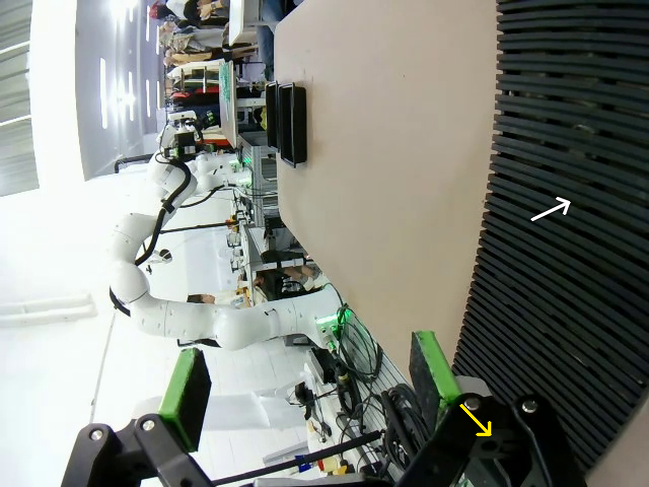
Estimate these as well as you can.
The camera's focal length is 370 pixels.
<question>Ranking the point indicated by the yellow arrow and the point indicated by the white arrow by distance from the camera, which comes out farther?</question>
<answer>point indicated by the white arrow</answer>
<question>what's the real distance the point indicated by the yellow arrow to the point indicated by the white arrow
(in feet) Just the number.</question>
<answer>0.6</answer>
